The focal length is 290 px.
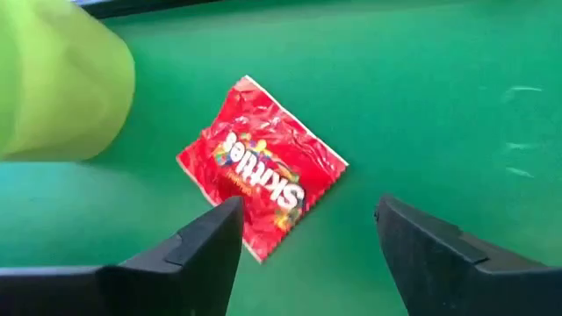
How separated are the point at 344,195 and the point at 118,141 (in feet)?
0.58

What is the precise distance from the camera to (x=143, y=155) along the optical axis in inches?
8.03

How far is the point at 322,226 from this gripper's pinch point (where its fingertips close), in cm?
4.5

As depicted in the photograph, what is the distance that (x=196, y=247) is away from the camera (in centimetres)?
6.4

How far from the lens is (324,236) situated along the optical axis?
0.488ft

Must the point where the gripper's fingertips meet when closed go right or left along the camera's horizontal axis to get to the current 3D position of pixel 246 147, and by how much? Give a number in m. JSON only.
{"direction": "left", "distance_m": 0.034}

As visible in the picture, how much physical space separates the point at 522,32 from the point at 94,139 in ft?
0.86

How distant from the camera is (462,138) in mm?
131

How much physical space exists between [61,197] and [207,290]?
0.765 feet

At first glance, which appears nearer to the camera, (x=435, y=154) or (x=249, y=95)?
(x=435, y=154)

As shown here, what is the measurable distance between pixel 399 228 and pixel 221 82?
145mm

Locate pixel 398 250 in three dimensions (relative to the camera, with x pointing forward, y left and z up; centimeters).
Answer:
(8.7, -3.4, -2.8)

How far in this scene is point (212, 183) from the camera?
0.17 metres

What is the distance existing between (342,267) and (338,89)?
0.09 metres

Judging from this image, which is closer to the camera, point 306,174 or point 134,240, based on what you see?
point 306,174

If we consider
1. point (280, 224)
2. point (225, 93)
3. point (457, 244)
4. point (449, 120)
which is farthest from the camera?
point (225, 93)

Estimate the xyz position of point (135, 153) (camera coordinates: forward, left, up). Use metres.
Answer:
(0.207, 0.110, 0.005)

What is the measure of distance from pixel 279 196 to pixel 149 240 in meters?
0.10

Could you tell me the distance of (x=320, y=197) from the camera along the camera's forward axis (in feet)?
0.50

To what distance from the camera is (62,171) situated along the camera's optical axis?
0.23 meters

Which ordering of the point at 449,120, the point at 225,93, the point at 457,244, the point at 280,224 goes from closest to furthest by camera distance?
the point at 457,244
the point at 449,120
the point at 280,224
the point at 225,93

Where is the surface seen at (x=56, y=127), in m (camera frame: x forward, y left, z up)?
(0.174, 0.142, 0.020)

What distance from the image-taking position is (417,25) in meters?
0.14

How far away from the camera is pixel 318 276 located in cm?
14.7

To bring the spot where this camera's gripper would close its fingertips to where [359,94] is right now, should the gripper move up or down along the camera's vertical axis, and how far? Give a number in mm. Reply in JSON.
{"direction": "up", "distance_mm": 53}

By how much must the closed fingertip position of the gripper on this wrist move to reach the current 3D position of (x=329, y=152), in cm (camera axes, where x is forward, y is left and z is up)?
(4.0, -1.2, 2.3)

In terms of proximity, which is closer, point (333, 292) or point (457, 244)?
point (457, 244)
